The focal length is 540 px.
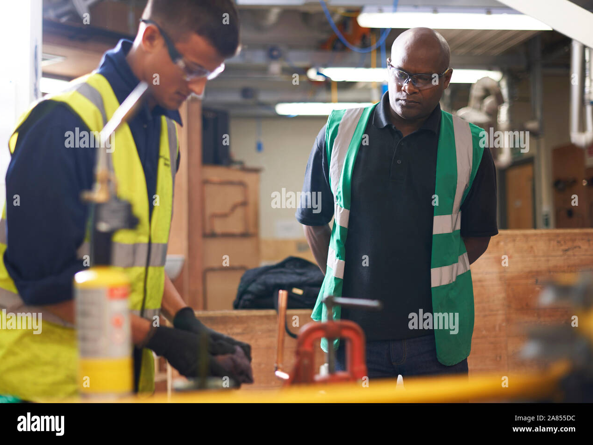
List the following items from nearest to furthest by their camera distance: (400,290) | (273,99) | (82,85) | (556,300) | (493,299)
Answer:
(556,300) → (82,85) → (400,290) → (493,299) → (273,99)

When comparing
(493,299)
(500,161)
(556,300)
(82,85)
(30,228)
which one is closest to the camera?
(556,300)

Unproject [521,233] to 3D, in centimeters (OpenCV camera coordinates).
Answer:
(140, 7, 335)

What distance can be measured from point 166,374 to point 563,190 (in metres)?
6.51

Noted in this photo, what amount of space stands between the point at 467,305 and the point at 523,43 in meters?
6.23

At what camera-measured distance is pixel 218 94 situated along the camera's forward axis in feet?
28.5

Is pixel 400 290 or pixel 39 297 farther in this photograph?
pixel 400 290

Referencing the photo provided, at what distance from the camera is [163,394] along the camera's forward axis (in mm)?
3943

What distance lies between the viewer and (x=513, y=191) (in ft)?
31.5

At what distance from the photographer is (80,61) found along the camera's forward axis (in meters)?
4.48

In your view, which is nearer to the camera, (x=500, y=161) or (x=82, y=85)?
(x=82, y=85)

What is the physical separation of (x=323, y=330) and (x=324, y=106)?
7774 millimetres

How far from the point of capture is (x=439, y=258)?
1729 mm

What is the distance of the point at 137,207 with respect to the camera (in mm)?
1275

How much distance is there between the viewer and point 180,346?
1.15m

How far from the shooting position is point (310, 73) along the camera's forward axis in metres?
6.69

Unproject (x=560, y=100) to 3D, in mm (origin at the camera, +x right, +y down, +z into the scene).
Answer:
(4254, -1966, 8658)

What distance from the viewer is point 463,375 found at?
168 cm

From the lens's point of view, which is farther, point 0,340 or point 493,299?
point 493,299

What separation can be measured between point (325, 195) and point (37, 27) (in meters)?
1.45

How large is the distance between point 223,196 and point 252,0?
83.5 inches

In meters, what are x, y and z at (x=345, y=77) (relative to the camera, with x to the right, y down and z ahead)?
(0.59, -1.72, 6.38)

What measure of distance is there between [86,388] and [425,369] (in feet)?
3.89
